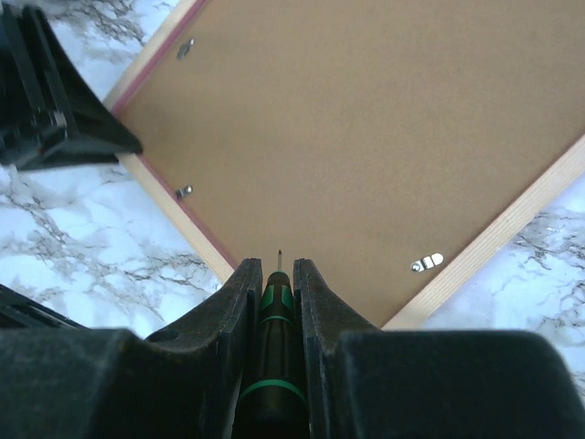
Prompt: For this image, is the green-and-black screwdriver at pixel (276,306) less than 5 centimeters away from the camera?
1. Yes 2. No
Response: 2

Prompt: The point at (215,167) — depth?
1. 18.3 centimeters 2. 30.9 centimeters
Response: 2

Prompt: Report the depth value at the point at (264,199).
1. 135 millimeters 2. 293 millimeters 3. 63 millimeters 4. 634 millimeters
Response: 2

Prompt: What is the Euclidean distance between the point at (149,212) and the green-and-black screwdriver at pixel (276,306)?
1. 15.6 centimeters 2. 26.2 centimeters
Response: 2

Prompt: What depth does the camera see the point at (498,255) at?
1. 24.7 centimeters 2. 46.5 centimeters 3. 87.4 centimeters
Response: 1

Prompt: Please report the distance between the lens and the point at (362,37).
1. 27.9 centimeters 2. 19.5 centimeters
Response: 1

